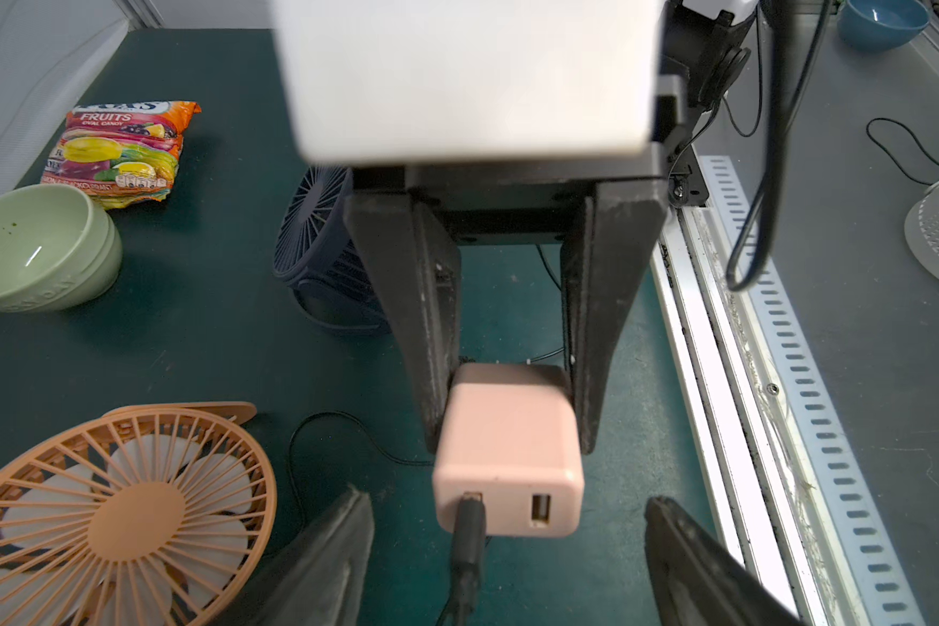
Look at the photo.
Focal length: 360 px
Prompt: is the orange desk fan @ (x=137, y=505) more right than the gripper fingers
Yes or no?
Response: No.

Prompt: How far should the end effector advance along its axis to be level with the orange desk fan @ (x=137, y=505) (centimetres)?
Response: 6.9

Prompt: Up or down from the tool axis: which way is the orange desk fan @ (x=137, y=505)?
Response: down

